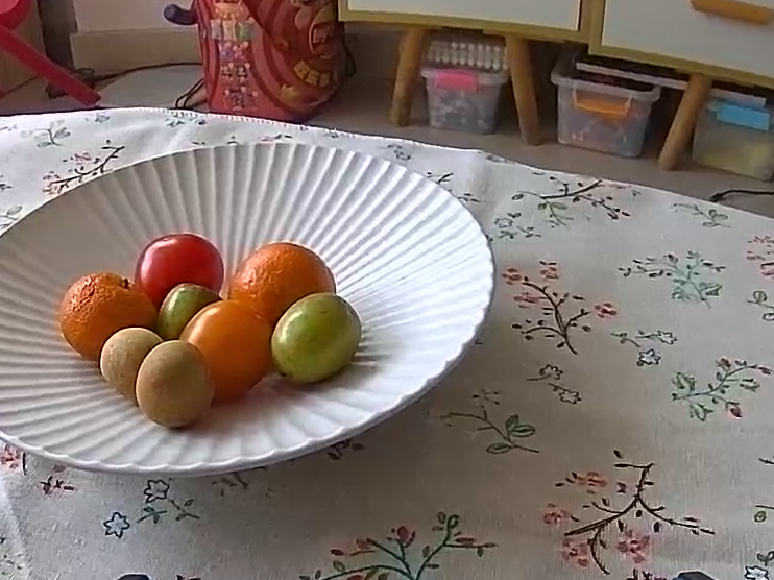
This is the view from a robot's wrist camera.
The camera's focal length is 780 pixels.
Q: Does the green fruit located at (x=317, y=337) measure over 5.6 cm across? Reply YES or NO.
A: NO
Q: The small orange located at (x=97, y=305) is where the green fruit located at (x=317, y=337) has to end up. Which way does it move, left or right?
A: left
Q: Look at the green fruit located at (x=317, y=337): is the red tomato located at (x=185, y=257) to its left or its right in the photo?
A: left
